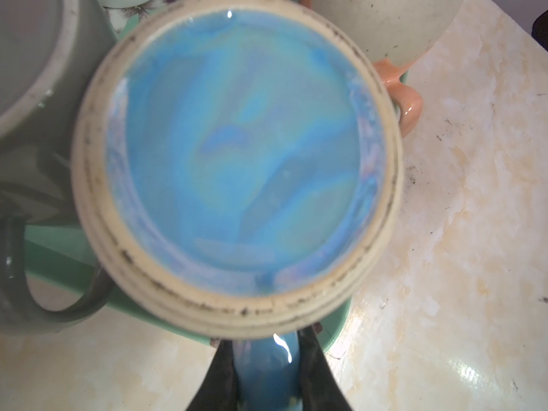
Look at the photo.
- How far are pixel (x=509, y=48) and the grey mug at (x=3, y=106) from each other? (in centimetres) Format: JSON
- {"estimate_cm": 43.1}
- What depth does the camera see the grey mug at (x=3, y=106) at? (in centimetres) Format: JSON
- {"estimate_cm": 4.6}
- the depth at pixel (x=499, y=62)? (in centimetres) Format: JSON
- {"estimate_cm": 26.4}
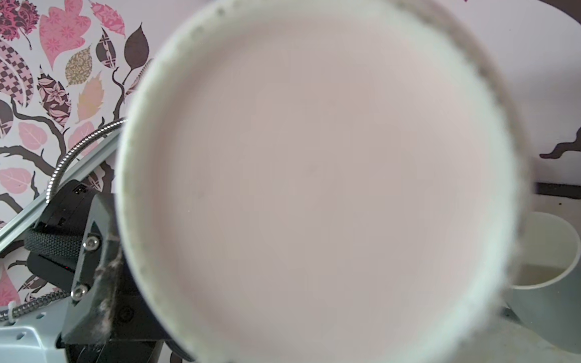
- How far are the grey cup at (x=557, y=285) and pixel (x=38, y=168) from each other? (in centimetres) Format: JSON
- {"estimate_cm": 80.2}
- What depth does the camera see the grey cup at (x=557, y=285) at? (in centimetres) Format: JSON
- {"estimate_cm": 29.2}
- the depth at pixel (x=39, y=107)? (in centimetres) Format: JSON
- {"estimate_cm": 63.8}
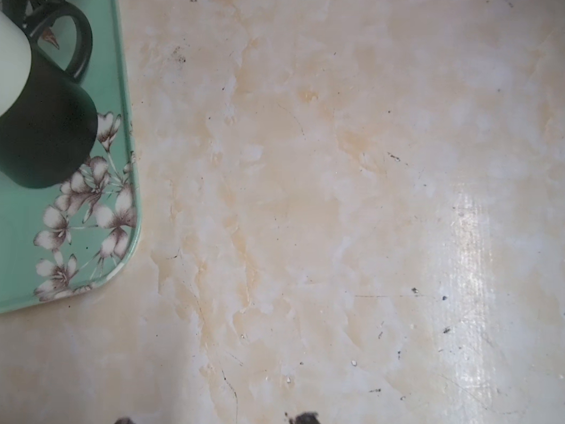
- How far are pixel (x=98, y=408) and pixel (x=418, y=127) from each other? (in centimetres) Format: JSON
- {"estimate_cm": 27.3}
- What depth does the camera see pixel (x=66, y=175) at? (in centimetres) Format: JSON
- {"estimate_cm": 24.9}
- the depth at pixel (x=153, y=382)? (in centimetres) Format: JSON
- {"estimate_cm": 21.3}
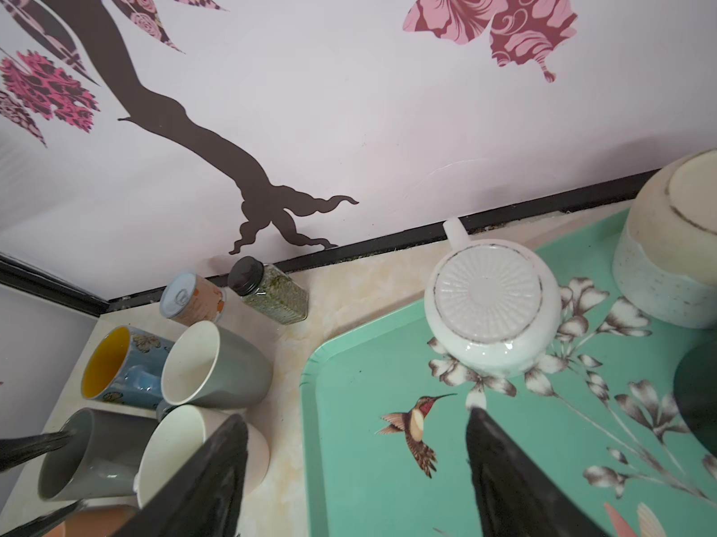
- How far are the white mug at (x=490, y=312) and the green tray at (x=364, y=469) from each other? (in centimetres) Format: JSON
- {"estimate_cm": 18.7}
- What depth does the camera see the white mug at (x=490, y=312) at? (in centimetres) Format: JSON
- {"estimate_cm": 21.4}
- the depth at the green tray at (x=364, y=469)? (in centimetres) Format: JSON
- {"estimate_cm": 29.0}
